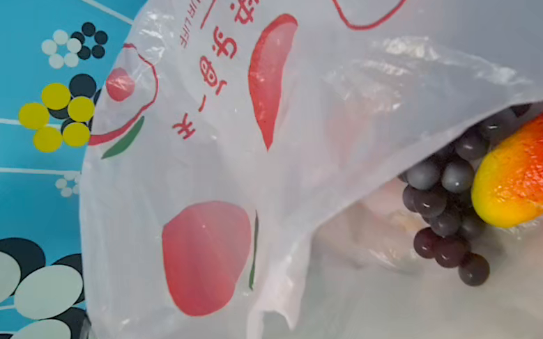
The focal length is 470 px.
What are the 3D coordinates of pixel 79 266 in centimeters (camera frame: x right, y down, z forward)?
(-24.6, 12.4, 64.7)

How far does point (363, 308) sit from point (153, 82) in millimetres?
203

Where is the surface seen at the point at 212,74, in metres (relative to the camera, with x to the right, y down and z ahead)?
(-0.027, -0.045, 0.250)

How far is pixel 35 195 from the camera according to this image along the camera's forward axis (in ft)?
1.895

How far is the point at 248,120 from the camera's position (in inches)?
8.99

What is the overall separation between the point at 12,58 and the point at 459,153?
1.481 ft

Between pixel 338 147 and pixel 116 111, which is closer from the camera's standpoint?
pixel 338 147

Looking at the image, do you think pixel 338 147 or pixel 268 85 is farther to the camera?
pixel 268 85

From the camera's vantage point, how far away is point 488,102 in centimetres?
13.6

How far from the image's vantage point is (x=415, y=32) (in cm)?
15.4

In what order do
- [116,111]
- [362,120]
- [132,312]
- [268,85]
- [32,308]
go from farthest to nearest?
[32,308] → [116,111] → [132,312] → [268,85] → [362,120]

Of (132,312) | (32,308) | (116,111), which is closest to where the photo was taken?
(132,312)

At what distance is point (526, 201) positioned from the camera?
0.724 feet

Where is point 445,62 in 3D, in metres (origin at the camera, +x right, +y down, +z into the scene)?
(0.056, -0.032, 0.147)

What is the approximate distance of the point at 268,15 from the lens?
0.699 ft

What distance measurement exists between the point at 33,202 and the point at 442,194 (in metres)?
0.491

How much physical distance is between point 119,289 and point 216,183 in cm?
7.8

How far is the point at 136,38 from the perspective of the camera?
295mm

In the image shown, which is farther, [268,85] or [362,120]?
[268,85]

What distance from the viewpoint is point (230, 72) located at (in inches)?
9.37

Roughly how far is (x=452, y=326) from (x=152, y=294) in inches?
7.27

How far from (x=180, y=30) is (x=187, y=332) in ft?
0.496

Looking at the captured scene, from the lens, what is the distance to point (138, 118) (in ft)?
0.933
